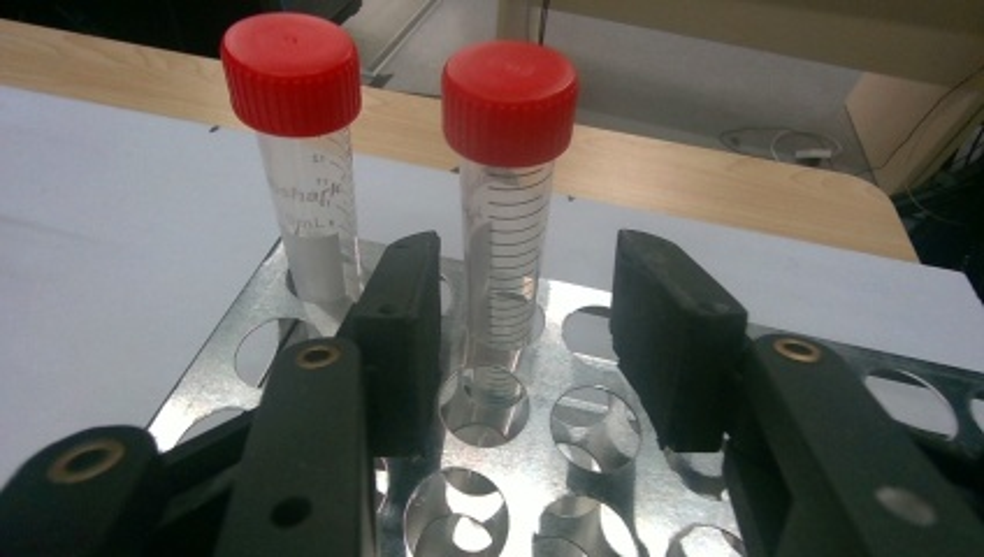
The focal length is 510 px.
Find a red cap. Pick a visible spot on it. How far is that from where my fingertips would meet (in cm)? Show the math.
Where the fingertips would meet: pixel (531, 307), depth ≈ 11.2 cm
Red cap: pixel (288, 52), depth ≈ 7.9 cm
Ahead = object depth − fingertip depth = 7.9 − 11.2 = -3.3 cm
Right of the fingertips ≈ -4.1 cm
Down from the fingertips ≈ -4.2 cm
Distance = √(ahead² + right² + down²) = √((-3.3)² + (-4.1)² + (-4.2)²) = 6.7 cm
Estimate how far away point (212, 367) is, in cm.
10.8
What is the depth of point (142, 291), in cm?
20.8
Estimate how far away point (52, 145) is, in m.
0.263
